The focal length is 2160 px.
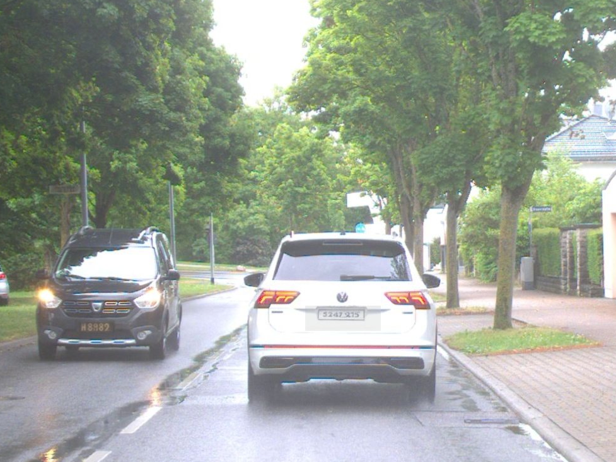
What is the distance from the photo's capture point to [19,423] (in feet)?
59.0

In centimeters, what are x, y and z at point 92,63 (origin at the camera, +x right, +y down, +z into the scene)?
(-404, -314, 4089)

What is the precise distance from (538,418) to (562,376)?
14.3ft

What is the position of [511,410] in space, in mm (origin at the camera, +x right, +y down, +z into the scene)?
(1887, 1658, 20042)

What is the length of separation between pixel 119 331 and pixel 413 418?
1172 cm

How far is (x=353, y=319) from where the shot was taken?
19.6m

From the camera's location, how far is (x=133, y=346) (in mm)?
29369

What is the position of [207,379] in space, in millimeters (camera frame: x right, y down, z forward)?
(-1118, 1638, 24006)

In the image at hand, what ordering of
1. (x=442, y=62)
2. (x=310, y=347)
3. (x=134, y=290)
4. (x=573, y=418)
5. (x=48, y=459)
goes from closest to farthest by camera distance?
(x=48, y=459) < (x=573, y=418) < (x=310, y=347) < (x=134, y=290) < (x=442, y=62)

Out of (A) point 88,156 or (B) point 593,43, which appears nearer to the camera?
(B) point 593,43

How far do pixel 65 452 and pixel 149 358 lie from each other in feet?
42.4

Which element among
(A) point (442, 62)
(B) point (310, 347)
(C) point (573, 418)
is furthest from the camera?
(A) point (442, 62)

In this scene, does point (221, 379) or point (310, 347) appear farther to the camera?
point (221, 379)

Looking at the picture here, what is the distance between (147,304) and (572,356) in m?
6.18

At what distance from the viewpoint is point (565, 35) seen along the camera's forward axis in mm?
32925

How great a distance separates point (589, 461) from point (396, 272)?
186 inches

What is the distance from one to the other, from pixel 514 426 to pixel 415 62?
3244 cm

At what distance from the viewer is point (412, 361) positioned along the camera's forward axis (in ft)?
64.2

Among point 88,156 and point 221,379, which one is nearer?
point 221,379

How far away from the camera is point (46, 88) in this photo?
36.6m

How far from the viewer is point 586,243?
6744 centimetres

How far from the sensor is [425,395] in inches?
778

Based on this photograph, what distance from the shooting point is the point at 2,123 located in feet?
116
